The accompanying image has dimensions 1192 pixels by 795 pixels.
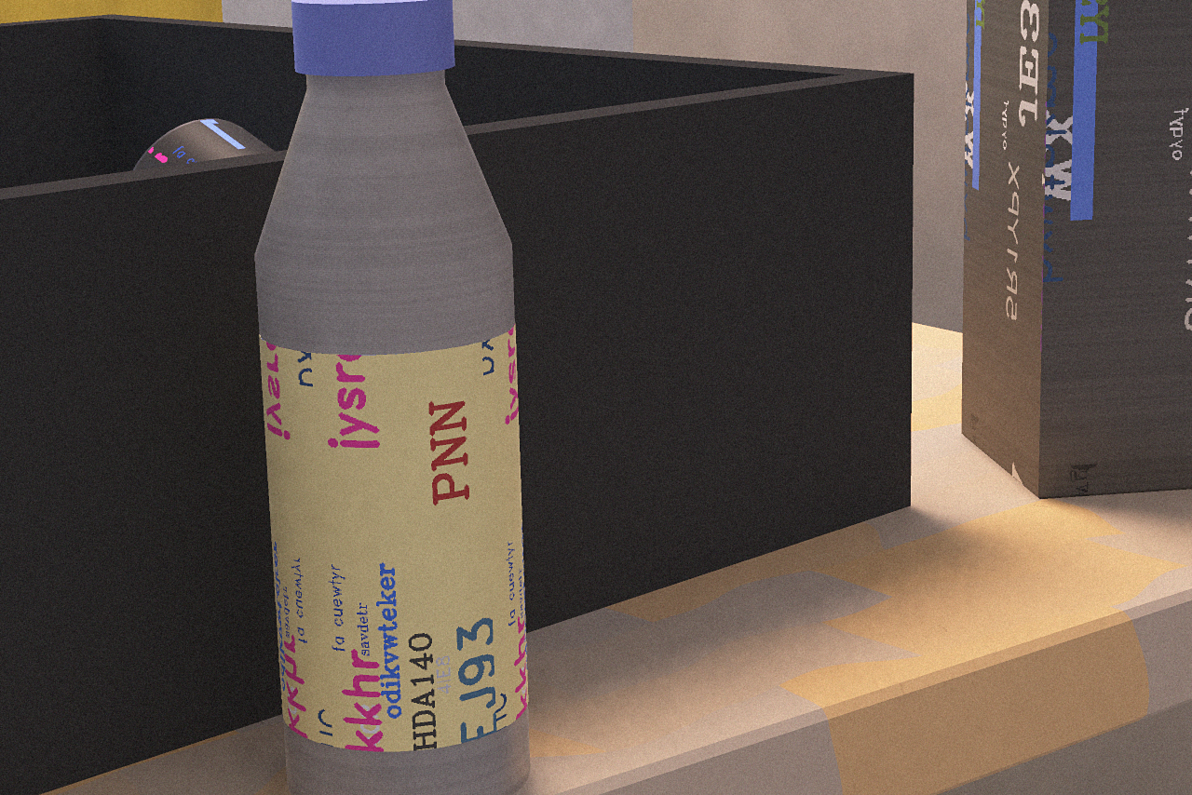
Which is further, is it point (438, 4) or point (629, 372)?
point (629, 372)

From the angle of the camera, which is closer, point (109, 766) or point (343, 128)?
point (343, 128)

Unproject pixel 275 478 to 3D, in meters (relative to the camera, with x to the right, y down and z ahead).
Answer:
(-0.061, 0.015, 0.441)

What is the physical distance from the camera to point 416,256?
1.378 ft

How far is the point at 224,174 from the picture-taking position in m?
0.469

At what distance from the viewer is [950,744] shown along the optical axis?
0.521 metres

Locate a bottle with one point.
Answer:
[391, 423]

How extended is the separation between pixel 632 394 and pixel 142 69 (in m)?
0.375

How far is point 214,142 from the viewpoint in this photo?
710 mm

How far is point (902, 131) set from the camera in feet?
2.016

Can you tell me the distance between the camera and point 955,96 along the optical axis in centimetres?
96.1

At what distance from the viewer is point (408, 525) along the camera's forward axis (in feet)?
1.411

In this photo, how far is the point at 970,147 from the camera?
0.687 m

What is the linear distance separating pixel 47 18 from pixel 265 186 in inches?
32.09

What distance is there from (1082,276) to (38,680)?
0.312 m

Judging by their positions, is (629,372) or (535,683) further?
(629,372)

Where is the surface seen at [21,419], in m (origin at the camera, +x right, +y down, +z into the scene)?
(-0.111, 0.004, 0.446)

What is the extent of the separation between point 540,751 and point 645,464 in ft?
0.357
